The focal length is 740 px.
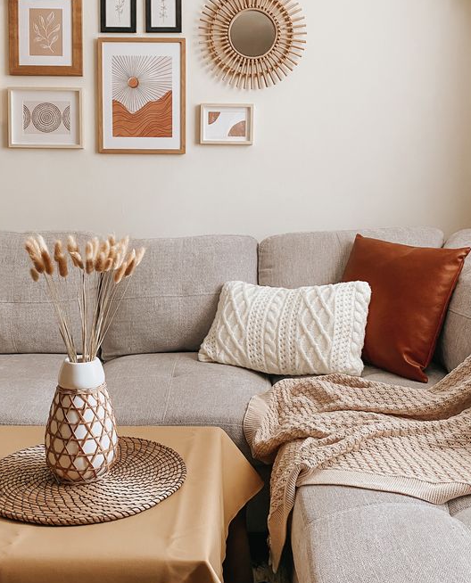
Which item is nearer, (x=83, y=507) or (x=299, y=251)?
(x=83, y=507)

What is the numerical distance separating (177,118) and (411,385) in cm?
138

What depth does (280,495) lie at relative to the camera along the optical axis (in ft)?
5.54

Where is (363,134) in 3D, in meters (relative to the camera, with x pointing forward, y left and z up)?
(2.91, -0.51, 0.63)

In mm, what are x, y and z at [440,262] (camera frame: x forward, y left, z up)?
(2360, -652, 93)

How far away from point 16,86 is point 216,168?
85 centimetres

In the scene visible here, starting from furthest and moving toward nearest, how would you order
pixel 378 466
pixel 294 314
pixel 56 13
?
pixel 56 13, pixel 294 314, pixel 378 466

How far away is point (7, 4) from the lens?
2.81 meters

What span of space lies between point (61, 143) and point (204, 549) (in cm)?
208

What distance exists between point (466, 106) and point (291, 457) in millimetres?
1799

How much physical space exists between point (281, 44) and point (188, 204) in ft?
2.39

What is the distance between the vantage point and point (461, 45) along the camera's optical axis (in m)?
2.86

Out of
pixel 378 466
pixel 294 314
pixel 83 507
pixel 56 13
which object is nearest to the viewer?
pixel 83 507

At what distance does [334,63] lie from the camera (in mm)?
2862

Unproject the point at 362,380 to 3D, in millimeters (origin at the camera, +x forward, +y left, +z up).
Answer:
(2133, -363, -252)

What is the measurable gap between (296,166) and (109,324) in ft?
3.23

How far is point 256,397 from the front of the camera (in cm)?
213

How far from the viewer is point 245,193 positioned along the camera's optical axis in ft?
9.64

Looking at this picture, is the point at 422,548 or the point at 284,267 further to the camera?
the point at 284,267

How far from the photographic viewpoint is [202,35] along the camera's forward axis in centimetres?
283

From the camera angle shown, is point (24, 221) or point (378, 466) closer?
point (378, 466)

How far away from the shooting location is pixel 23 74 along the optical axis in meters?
2.84

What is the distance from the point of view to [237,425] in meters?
1.99
